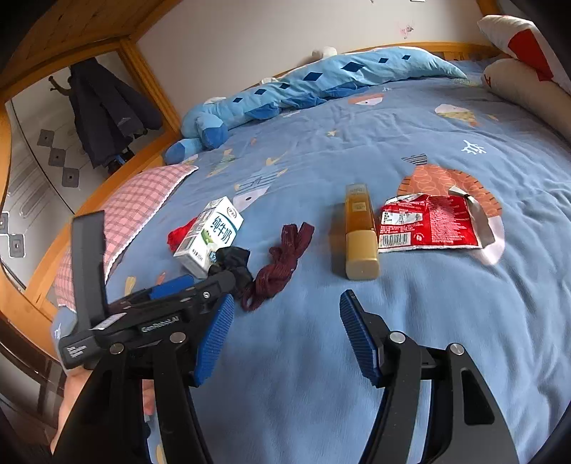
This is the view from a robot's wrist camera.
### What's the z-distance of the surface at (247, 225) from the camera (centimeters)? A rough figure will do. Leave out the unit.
33

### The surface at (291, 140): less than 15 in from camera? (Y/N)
N

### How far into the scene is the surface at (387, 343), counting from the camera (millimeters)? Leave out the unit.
72

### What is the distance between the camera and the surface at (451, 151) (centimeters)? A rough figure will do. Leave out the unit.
25

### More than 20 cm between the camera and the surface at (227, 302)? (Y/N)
N

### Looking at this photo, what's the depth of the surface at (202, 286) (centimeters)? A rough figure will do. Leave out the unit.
17

